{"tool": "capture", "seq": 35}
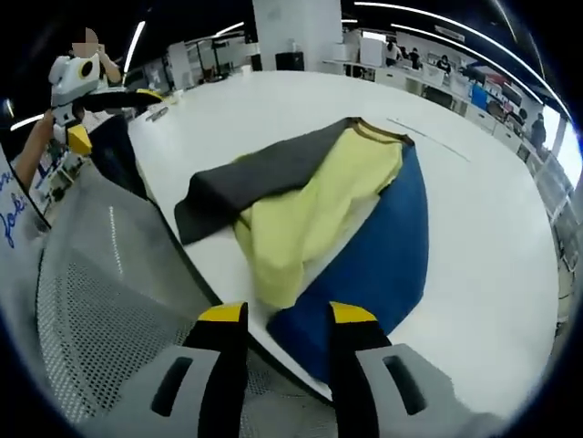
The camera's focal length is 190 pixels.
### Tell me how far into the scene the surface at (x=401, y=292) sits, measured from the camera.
15.9 centimeters

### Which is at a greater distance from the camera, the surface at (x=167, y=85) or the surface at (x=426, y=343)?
the surface at (x=167, y=85)

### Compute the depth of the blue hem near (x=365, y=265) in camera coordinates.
18.5 centimeters

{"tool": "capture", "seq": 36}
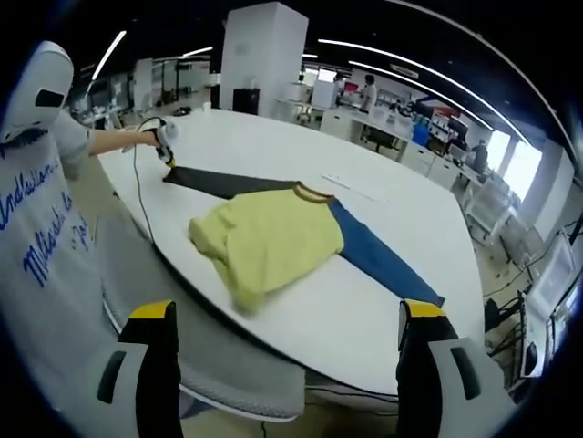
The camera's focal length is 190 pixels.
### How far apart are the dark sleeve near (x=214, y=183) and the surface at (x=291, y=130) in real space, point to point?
77.6 centimeters

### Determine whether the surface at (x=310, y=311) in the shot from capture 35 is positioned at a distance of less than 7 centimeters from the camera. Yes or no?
no

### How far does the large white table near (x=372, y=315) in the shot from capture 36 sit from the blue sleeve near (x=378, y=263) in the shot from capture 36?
14.2 centimeters

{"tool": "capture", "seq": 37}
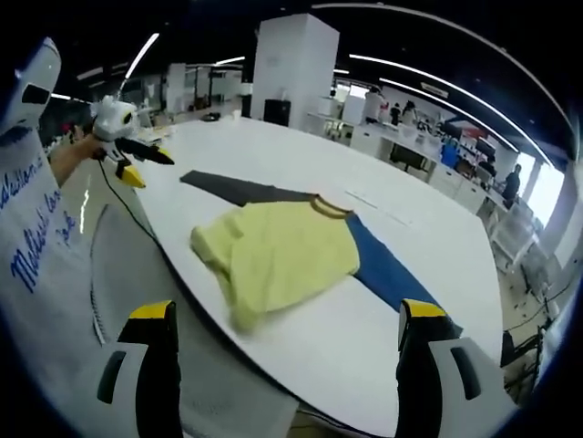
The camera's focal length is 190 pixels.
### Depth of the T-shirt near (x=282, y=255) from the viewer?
38.4 centimeters

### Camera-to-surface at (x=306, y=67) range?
229.4 centimeters

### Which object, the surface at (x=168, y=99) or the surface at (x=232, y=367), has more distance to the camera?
the surface at (x=168, y=99)

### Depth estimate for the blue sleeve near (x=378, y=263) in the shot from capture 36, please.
42.5 centimeters

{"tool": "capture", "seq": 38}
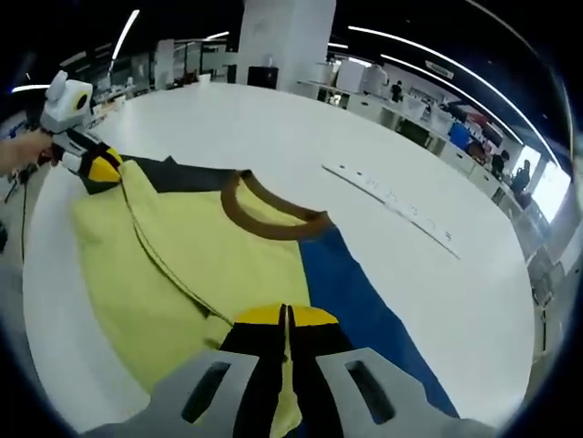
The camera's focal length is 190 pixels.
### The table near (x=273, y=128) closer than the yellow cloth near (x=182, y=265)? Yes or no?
no

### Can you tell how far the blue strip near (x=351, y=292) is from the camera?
16.3 centimeters

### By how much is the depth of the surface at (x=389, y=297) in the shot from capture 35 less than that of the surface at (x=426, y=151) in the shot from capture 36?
163.5 centimeters

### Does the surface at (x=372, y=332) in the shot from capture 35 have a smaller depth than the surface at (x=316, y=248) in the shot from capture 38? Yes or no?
yes

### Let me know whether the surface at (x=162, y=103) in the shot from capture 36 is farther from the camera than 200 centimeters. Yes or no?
yes

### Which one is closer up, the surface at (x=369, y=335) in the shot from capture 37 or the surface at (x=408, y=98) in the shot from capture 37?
the surface at (x=369, y=335) in the shot from capture 37

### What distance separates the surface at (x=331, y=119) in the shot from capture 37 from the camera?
239.8 centimeters

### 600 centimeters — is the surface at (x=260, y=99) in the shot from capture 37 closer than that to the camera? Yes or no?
yes

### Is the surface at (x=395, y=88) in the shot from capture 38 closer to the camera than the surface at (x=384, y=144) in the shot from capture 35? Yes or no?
no

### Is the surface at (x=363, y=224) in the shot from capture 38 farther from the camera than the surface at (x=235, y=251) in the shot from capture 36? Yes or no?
no

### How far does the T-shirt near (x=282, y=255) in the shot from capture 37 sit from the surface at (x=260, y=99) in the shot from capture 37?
336.8 centimeters

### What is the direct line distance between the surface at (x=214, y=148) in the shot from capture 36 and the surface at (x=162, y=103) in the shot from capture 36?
607.6 centimeters

